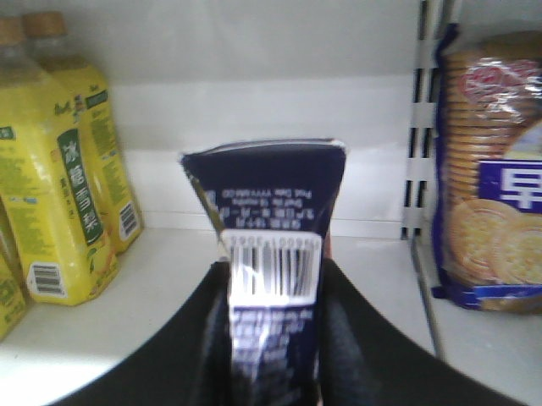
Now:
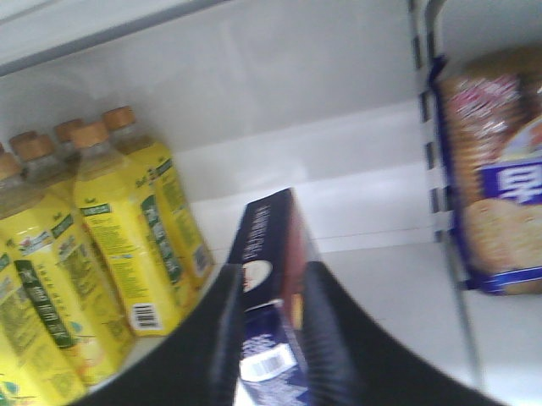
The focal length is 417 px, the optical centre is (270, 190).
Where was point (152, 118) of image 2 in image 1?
[90, 35]
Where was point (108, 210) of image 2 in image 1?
[11, 136]
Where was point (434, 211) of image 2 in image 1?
[405, 205]
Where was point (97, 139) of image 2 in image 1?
[8, 40]
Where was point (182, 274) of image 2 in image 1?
[102, 234]
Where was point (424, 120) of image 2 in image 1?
[415, 101]
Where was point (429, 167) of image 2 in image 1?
[410, 155]
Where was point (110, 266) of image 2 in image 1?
[6, 211]
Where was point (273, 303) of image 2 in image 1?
hidden
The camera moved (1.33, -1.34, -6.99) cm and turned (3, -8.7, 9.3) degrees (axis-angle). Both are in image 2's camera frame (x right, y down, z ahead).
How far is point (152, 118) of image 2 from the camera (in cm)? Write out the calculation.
In image 1: (90, 35)
Lens distortion: small
With the camera's turn undone = (90, 35) rotated by (-3, 8.7, -9.3) degrees = (144, 91)
Disparity in y = 91 - 118 = -27 px
Pixels from centre = 91 - 190 = -99 px
Depth = (focal length * move down - pixels from centre * move ahead) / disparity = (417 * (-1.34) - (-99) * (-6.99)) / (-27) = (-558.78 - 692.01) / (-27) = -1250.79 / (-27) = 46.3 cm
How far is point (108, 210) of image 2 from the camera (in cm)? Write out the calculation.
In image 1: (11, 136)
Lens distortion: small
With the camera's turn undone = (11, 136) rotated by (-3, 8.7, -9.3) degrees = (89, 196)
Disparity in x = 89 - 108 = -19 px
Pixels from centre = 89 - 270 = -181 px
Depth = (focal length * move right - pixels from centre * move ahead) / disparity = (417 * 1.33 - (-181) * (-6.99)) / (-19) = (554.61 - 1265.19) / (-19) = -710.58 / (-19) = 37.4 cm
